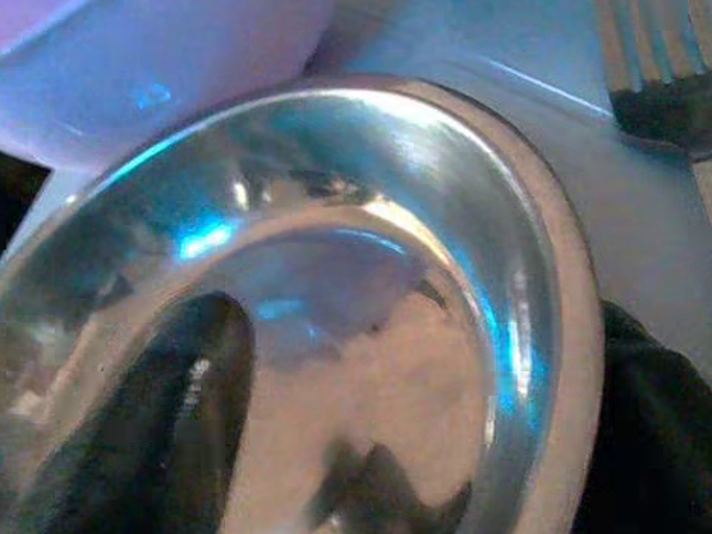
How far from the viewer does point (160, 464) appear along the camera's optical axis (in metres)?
0.060

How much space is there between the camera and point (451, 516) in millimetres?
95

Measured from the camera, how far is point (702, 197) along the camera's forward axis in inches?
3.99

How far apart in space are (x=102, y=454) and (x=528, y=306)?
0.058 metres

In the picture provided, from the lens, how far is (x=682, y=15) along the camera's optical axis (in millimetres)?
128

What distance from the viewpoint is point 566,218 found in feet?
0.277

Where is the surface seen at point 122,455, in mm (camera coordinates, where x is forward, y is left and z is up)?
(60, 23, -19)

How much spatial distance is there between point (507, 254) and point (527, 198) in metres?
0.012

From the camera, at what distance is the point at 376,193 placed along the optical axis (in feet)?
0.449

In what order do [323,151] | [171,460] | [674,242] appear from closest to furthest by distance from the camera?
[171,460] → [674,242] → [323,151]

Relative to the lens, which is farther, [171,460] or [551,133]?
[551,133]

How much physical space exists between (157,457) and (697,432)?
0.055 m

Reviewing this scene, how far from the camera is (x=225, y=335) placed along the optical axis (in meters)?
0.089

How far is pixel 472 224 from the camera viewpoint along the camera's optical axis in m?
0.110

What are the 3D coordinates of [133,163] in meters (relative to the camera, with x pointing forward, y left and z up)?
(0.156, 0.057, 0.026)

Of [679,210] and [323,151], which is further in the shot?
[323,151]

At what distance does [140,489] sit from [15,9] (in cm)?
22.4
